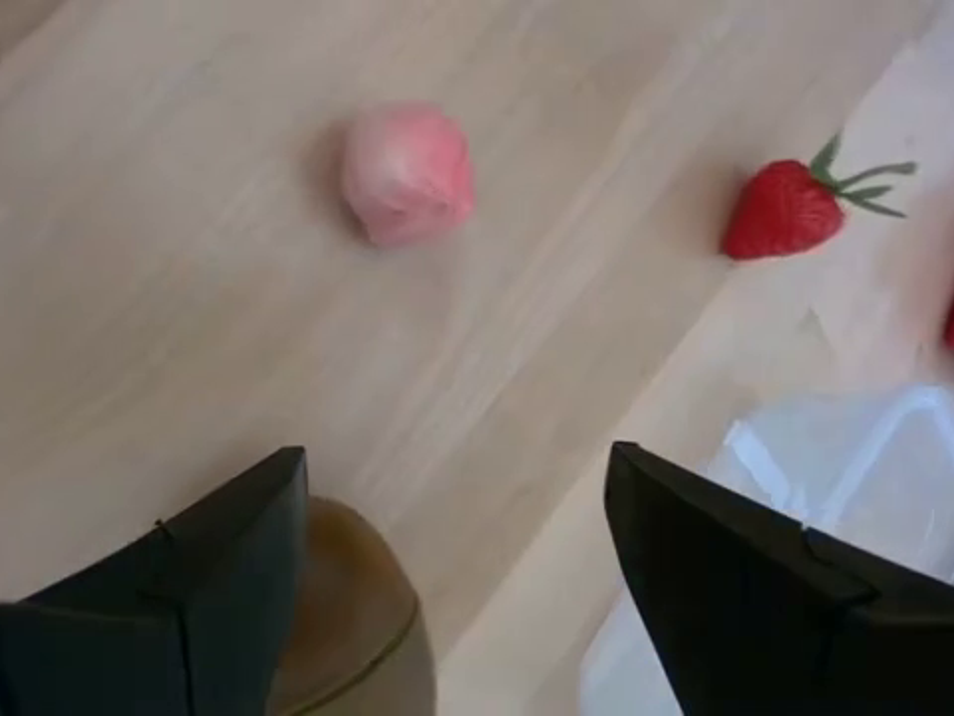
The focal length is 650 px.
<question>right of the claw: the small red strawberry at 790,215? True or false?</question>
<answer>True</answer>
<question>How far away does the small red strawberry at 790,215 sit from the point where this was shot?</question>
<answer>7.9 in</answer>
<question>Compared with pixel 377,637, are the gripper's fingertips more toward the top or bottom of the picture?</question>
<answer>Top</answer>
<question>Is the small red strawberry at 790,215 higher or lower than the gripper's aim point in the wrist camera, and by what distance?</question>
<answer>Up by 1.1 in</answer>
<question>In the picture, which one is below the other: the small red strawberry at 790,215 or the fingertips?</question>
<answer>The fingertips</answer>
